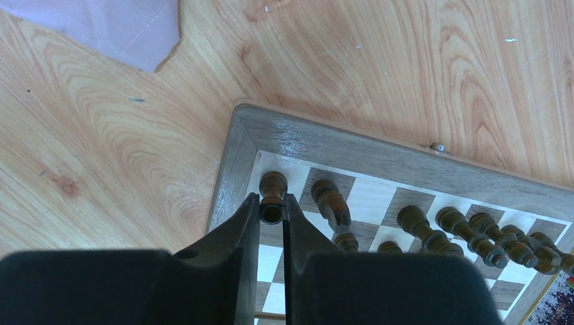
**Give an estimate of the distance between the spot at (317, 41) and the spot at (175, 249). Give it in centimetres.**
~17.4 cm

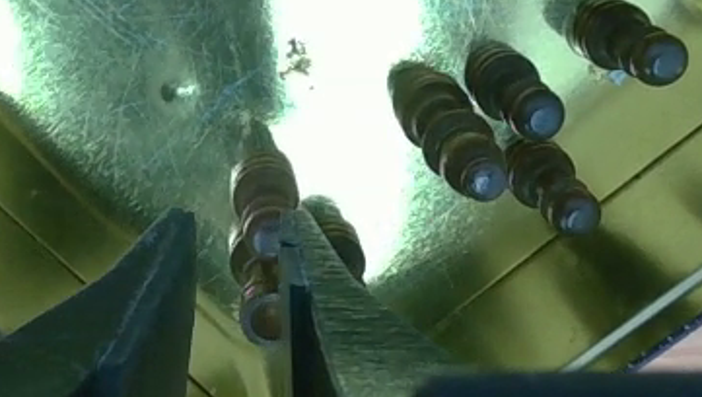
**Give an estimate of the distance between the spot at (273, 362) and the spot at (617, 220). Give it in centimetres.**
~9.2 cm

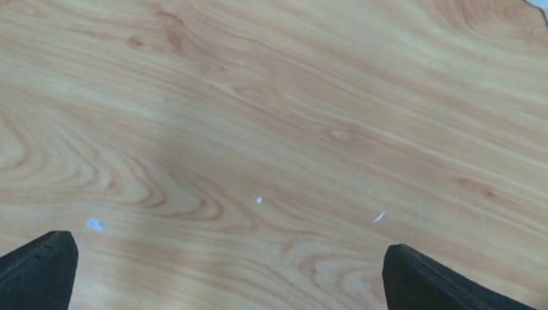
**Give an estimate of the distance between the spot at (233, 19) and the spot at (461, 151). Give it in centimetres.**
~14.1 cm

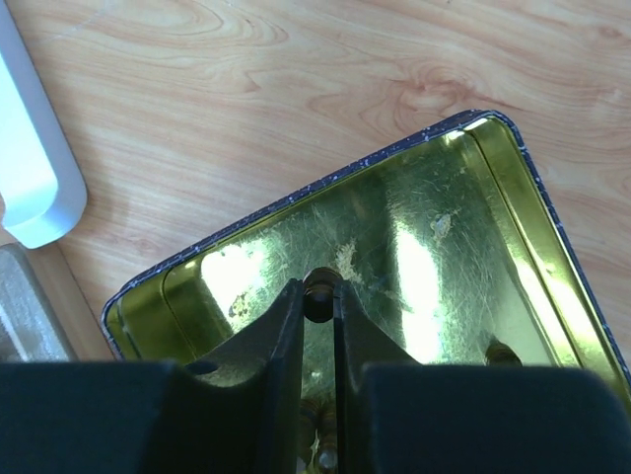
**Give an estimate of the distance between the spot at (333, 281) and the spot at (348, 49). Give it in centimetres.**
~11.4 cm

